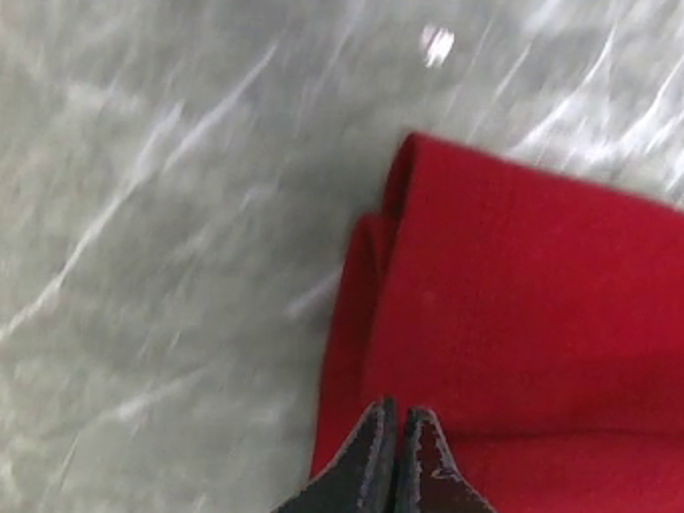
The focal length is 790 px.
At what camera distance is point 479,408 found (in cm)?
19.9

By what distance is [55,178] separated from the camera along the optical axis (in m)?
0.158

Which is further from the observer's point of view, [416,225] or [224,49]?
[416,225]

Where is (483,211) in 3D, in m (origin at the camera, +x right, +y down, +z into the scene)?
(0.033, -0.010, 0.181)

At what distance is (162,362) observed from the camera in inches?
6.97

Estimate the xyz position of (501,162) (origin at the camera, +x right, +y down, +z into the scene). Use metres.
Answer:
(0.037, -0.021, 0.181)

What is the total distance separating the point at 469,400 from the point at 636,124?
8.0 cm

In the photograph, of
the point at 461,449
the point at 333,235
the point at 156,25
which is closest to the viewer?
the point at 156,25

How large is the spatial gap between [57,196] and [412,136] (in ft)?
0.238

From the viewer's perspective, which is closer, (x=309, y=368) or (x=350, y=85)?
(x=350, y=85)

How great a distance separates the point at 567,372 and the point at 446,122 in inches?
2.93

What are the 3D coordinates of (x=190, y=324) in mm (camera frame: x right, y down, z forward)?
(-32, 15, 176)

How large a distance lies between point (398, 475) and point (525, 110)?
10.1cm

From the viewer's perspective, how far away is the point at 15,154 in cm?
15.5

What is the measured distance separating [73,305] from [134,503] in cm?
5.2

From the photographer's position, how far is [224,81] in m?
0.161

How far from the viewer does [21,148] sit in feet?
0.509

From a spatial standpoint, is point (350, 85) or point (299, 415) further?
point (299, 415)

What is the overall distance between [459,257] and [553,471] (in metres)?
0.074

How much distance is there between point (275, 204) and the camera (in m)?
0.172

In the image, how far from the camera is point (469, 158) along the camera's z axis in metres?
0.178

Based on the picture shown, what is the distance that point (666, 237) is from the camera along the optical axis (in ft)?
0.648

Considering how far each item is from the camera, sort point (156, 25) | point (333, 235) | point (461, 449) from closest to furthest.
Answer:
point (156, 25) < point (333, 235) < point (461, 449)
